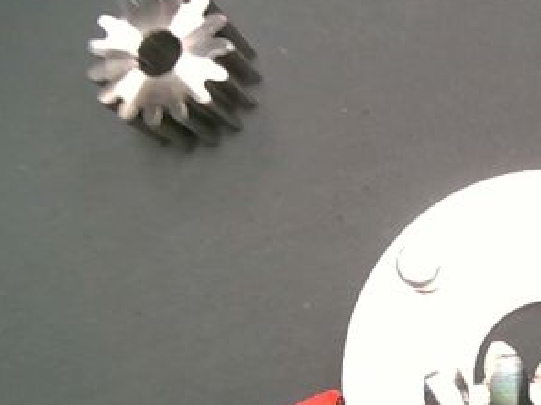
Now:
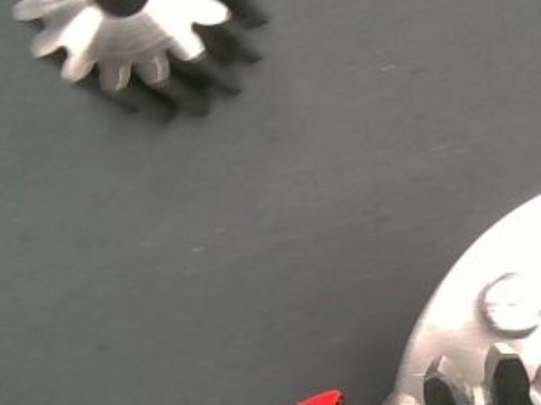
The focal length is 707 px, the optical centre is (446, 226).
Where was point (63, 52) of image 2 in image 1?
[119, 100]
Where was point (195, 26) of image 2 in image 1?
[207, 82]
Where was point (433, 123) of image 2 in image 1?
[377, 148]
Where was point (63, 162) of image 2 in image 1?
[115, 181]
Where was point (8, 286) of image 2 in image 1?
[73, 270]
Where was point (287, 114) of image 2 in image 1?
[273, 144]
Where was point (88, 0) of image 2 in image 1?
[137, 65]
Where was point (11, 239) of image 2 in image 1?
[77, 236]
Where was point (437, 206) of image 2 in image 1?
[379, 207]
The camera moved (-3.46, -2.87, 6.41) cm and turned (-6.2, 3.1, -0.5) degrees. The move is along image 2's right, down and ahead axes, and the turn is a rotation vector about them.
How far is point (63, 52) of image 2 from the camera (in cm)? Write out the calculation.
In image 1: (119, 100)
Lens distortion: small
With the camera's turn undone = (119, 100) rotated by (6.2, -3.1, 0.5) degrees = (63, 11)
Shift in y = 11 − 52 = -41 px
Pixels from centre = 11 − 226 = -215 px
Depth = (focal length × move down − pixels from centre × move ahead) ÷ shift = (707 × (-2.87) − (-215) × 6.41) ÷ (-41) = (-2029.09 − (-1378.15)) ÷ (-41) = -650.94 ÷ (-41) = 15.9 cm
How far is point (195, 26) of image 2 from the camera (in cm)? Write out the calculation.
In image 1: (207, 82)
Lens distortion: small
With the camera's turn undone = (207, 82) rotated by (6.2, -3.1, 0.5) degrees = (157, -6)
Shift in x = 157 − 195 = -38 px
Pixels from centre = 157 − 446 = -289 px
Depth = (focal length × move right − pixels from centre × move ahead) ÷ shift = (707 × (-3.46) − (-289) × 6.41) ÷ (-38) = (-2446.22 − (-1852.49)) ÷ (-38) = -593.73 ÷ (-38) = 15.6 cm
